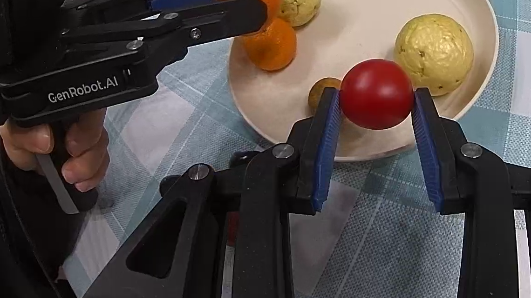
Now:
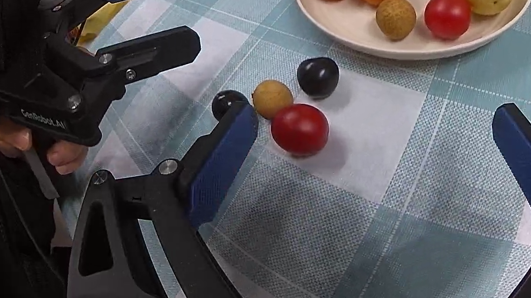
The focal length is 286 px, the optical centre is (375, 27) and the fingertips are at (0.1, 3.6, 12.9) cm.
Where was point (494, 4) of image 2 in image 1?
[440, 88]
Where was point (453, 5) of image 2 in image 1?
[386, 89]
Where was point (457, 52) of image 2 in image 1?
[391, 153]
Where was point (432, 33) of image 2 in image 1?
[360, 127]
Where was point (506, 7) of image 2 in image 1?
[457, 87]
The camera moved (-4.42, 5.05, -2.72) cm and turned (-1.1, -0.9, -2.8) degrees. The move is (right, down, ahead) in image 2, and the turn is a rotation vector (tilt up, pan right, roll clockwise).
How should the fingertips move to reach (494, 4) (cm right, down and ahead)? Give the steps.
Match in image 1: (440, 88)
Lens distortion: small
Corrected for the turn = (440, 88) rotated by (1.1, 0.9, 2.8) degrees = (442, 86)
Shift in y = 86 - 4 = 82 px
Pixels from centre = 86 - 27 = 59 px
Depth = (focal length * move down - pixels from centre * move ahead) / shift = (286 * 5.05 - 59 * (-2.72)) / 82 = (1444.3 - (-160.48)) / 82 = 1604.78 / 82 = 19.6 cm
Right of the camera: about 8.7 cm
Down from the camera: about -1.7 cm
Offset = (right, down, depth) - fingertips = (8.7, -1.7, 19.6) - (0.1, 3.6, 12.9) = (8.6, -5.3, 6.7) cm
Between the fingers? no
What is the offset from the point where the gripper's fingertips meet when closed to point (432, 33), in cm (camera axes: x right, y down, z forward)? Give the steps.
Match in image 1: (360, 127)
Lens distortion: small
Corrected for the turn = (360, 127) rotated by (1.1, 0.9, 2.8) degrees = (360, 120)
Shift in y = 120 - 33 = 87 px
Pixels from centre = 120 - 27 = 93 px
Depth = (focal length * move down - pixels from centre * move ahead) / shift = (286 * 5.05 - 93 * (-2.72)) / 87 = (1444.3 - (-252.96)) / 87 = 1697.26 / 87 = 19.5 cm
Right of the camera = (x - centre x) * depth / focal length = (432 - 375) * 19.5 / 286 = 3.9 cm
Down from the camera = (y - centre y) * depth / focal length = (33 - 27) * 19.5 / 286 = 0.4 cm
Offset = (right, down, depth) - fingertips = (3.9, 0.4, 19.5) - (0.1, 3.6, 12.9) = (3.8, -3.2, 6.6) cm
Between the fingers? no
